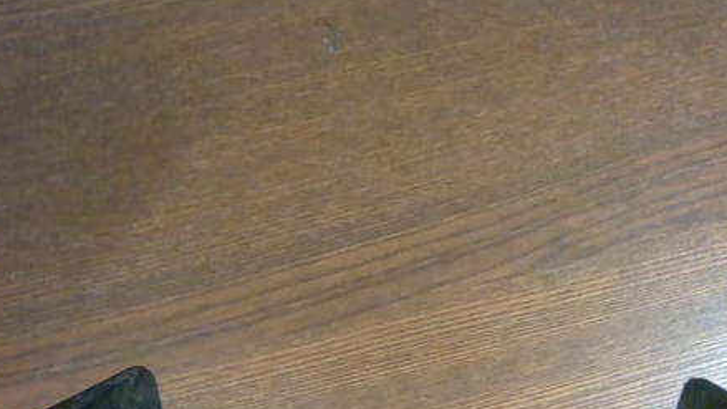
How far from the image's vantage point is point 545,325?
0.804 ft

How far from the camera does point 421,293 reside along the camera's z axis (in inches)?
9.91

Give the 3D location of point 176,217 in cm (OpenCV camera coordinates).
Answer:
(-8.7, 0.6, 26.6)

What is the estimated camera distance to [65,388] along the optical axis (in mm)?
261

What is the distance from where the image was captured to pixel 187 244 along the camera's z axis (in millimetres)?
264

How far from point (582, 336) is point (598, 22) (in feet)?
0.51

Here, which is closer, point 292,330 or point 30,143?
point 292,330

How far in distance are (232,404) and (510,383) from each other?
12.9 cm

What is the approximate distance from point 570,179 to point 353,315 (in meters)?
0.12

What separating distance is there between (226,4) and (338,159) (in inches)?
3.78

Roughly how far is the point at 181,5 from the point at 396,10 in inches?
4.17

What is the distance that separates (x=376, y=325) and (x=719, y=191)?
18.0 centimetres

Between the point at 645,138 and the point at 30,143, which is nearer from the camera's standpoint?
the point at 645,138

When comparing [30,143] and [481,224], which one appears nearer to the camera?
[481,224]

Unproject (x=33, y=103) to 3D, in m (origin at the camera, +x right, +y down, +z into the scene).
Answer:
(-0.157, -0.048, 0.278)

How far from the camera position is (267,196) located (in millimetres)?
263

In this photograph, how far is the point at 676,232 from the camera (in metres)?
0.24

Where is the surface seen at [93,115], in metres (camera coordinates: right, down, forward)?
(-0.128, -0.043, 0.275)

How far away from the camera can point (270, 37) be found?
0.27 meters

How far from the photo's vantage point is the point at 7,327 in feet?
0.88

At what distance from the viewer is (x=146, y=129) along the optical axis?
272mm
